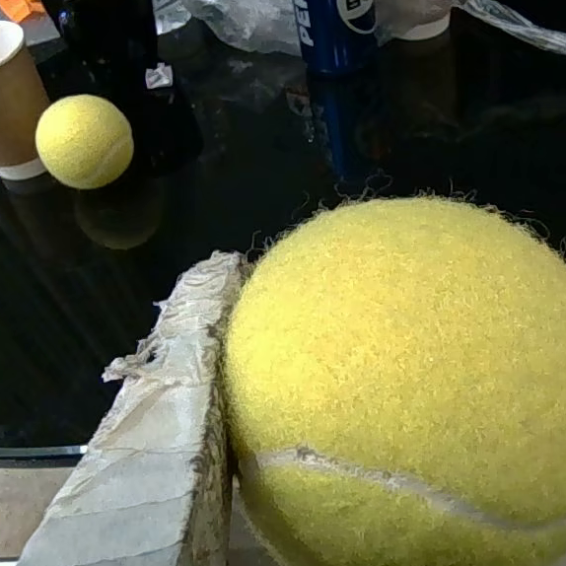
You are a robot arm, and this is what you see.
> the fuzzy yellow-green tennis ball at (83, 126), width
approximately 65 millimetres
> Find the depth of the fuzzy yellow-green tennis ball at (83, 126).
approximately 437 millimetres
